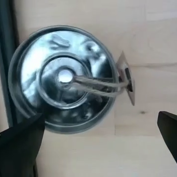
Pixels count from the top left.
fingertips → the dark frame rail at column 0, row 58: 0.141 m.
